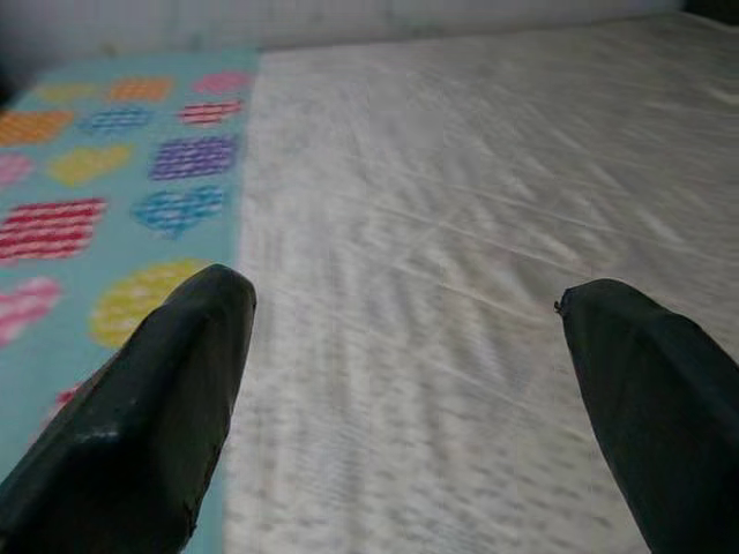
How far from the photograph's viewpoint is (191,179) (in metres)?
0.703

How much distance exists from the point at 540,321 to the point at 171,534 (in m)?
0.439

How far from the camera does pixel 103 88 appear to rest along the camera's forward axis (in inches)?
38.69

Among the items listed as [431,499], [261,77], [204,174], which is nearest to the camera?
[431,499]

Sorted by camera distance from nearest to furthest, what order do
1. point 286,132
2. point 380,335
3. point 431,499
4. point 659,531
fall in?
point 659,531 < point 431,499 < point 380,335 < point 286,132

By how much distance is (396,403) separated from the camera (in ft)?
1.298

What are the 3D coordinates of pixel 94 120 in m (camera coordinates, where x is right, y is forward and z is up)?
(-0.515, 0.868, 0.280)

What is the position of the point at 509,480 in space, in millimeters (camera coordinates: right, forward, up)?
(101, 342, -153)

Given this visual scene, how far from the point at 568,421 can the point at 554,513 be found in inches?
3.00

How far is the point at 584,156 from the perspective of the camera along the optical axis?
2.328 ft

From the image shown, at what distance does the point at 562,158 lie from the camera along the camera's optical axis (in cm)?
70.8

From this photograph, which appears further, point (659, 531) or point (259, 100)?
point (259, 100)

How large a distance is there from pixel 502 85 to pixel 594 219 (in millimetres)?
474

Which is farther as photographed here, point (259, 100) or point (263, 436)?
point (259, 100)

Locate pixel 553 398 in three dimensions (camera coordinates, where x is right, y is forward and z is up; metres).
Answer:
(0.152, 0.393, -0.106)

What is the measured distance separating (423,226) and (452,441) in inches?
11.36

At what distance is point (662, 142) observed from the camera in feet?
2.435

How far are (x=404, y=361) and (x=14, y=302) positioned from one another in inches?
17.08

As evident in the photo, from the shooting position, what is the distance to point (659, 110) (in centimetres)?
83.8

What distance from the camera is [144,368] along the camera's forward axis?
6.2 centimetres

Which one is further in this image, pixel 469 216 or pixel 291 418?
pixel 469 216

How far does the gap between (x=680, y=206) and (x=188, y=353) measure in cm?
69.0

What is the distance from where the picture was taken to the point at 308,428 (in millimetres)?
382
